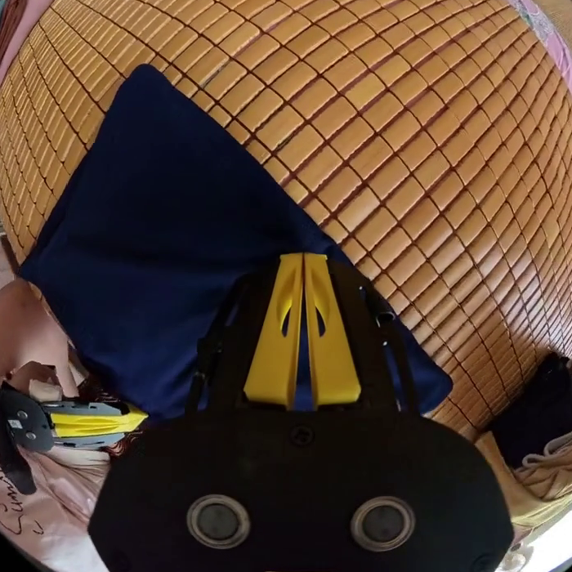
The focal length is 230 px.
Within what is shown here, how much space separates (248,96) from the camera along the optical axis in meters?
0.112

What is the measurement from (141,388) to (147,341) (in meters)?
0.060

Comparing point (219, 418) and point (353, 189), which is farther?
point (353, 189)

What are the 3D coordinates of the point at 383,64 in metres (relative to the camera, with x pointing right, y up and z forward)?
(0.062, 0.143, 0.096)

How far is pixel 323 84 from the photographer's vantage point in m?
0.106

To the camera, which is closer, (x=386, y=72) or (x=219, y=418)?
(x=219, y=418)

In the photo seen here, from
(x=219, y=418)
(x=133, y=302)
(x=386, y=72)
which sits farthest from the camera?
(x=133, y=302)

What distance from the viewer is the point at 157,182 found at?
127 mm

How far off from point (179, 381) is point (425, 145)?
25.2cm

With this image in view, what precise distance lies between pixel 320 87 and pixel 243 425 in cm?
16.8

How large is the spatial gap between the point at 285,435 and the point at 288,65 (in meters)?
0.180

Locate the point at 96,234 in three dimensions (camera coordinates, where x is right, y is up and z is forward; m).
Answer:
(-0.141, 0.032, 0.135)

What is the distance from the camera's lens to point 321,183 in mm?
129

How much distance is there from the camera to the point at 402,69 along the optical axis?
0.314 feet

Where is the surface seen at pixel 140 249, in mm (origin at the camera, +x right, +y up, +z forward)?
(-101, 22, 141)

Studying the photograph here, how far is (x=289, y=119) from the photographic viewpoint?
0.116 metres

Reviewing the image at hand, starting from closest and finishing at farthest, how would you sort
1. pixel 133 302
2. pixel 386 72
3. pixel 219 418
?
1. pixel 219 418
2. pixel 386 72
3. pixel 133 302

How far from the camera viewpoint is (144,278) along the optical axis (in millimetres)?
148

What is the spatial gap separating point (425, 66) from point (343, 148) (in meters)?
0.093

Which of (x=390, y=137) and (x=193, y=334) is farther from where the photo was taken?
(x=193, y=334)

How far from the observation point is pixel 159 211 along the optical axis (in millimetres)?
133

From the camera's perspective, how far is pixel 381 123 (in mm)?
113

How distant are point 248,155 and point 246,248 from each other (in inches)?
2.24
